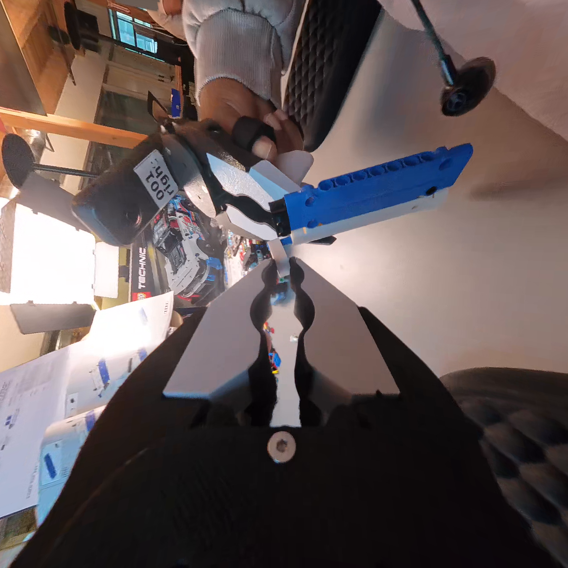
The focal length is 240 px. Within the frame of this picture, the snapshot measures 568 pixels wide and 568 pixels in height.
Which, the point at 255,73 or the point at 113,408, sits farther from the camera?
the point at 255,73

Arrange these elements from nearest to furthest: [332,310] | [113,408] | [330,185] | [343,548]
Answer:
[343,548], [113,408], [332,310], [330,185]

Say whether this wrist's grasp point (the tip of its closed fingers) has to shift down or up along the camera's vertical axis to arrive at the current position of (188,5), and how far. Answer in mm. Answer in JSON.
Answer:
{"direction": "up", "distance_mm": 190}

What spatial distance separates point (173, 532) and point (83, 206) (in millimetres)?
192

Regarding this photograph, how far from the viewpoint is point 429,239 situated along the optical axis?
164 millimetres

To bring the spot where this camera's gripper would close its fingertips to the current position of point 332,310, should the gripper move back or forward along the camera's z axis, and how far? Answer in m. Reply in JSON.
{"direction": "back", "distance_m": 0.059}

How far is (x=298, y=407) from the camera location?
1.102ft

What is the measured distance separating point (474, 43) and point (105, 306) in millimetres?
851

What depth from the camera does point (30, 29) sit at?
3818mm

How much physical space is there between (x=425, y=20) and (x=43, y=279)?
0.762 metres

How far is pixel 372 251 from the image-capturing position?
0.211 metres

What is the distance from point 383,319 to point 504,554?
17.0 cm

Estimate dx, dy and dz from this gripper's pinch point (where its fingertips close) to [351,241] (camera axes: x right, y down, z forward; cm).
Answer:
(6.7, -2.8, 8.3)

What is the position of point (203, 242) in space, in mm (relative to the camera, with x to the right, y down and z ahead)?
(-246, -126, 730)

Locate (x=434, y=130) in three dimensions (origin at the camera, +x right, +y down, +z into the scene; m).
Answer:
(0.101, -0.103, 0.160)

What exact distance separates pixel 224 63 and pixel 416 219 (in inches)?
7.64

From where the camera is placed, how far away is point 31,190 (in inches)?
19.52

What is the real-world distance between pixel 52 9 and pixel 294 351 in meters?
7.684

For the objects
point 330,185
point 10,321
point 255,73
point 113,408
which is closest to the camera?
point 113,408

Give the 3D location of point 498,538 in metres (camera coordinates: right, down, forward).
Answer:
(0.037, 0.044, 0.041)

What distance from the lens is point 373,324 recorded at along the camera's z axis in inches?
3.43

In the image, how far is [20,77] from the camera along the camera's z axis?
300.3 centimetres

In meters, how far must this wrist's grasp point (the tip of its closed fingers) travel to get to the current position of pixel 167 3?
2.053

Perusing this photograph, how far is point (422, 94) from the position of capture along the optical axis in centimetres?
16.8

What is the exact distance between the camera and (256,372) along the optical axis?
71mm

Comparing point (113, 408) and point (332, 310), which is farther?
point (332, 310)

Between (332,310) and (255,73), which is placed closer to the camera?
(332,310)
